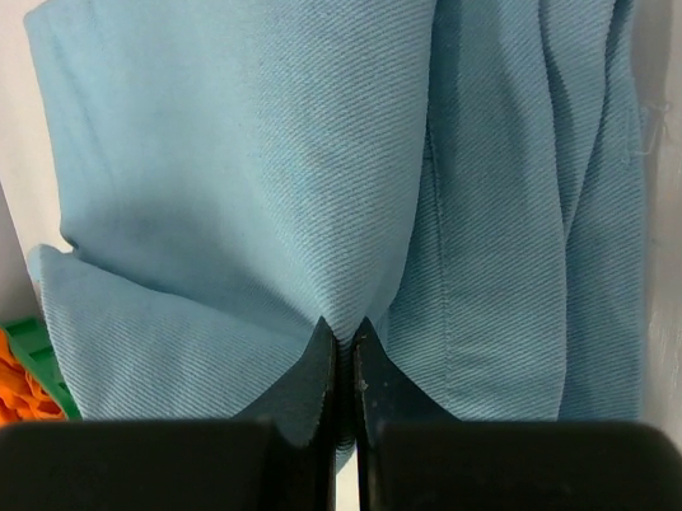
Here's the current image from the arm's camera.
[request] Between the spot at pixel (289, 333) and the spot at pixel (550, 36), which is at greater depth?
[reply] the spot at pixel (289, 333)
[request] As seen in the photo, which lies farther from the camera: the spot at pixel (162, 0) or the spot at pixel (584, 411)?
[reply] I'd go with the spot at pixel (162, 0).
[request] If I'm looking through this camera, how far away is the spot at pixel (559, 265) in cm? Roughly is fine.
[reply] Its depth is about 14 cm.
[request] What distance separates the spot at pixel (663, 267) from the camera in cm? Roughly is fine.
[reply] Looks like 13 cm.
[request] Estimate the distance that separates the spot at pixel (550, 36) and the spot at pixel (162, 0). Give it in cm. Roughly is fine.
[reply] About 18 cm apart.
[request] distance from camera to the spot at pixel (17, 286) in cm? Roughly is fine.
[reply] It's roughly 76 cm from the lens.
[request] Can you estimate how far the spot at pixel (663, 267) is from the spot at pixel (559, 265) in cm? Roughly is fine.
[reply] I get 3 cm.
